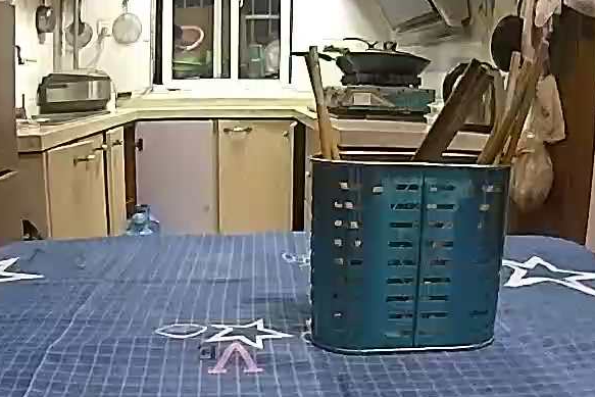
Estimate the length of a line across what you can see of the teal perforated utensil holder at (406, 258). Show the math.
Physical size ≈ 14.2 cm
Opposite edges: (311, 255), (500, 261)
Size in the image = √((500 - 311)² + (261 - 255)²) = 189 px
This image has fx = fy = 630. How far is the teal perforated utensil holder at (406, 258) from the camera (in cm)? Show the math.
Distance from the camera = focal length · physical size / size in the image = 630 · 14.2 / 189 = 47.3 cm
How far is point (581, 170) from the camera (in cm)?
143.6
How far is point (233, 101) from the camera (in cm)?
314.7
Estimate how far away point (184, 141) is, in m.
3.001
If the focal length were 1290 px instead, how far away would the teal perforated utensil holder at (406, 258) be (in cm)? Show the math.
Distance from the camera = focal length · physical size / size in the image = 1290 · 14.2 / 189 = 96.9 cm
